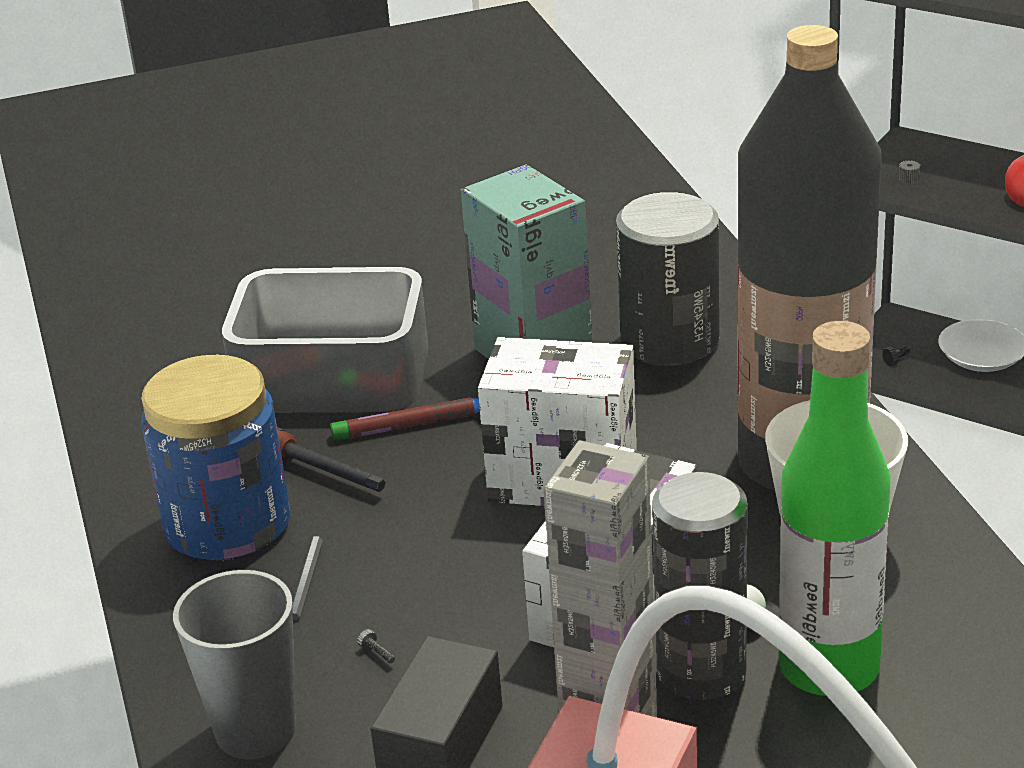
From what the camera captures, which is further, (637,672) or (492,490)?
(492,490)

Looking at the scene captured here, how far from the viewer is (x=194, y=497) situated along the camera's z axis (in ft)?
4.06

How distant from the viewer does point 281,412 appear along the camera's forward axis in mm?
1413

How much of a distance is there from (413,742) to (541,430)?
271mm

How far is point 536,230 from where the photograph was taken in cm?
135.1

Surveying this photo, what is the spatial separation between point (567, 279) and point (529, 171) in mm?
86

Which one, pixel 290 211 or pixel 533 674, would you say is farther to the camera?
pixel 290 211

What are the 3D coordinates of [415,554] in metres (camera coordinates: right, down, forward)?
(-0.063, 0.112, 1.267)

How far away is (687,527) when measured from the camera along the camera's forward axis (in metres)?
1.06

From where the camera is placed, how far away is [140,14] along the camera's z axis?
282.0 cm

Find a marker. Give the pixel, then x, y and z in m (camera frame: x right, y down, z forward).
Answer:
[404,418], at (-0.077, 0.025, 1.379)

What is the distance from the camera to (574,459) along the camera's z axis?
3.281 feet

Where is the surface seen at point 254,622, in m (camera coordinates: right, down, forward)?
(-0.150, 0.139, 1.127)

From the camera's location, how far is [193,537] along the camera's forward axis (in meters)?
1.26

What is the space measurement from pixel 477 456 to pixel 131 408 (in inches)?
10.65

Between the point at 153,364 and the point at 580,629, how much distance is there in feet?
1.86

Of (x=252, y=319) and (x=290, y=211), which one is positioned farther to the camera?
(x=290, y=211)

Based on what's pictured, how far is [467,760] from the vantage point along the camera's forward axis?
1097mm
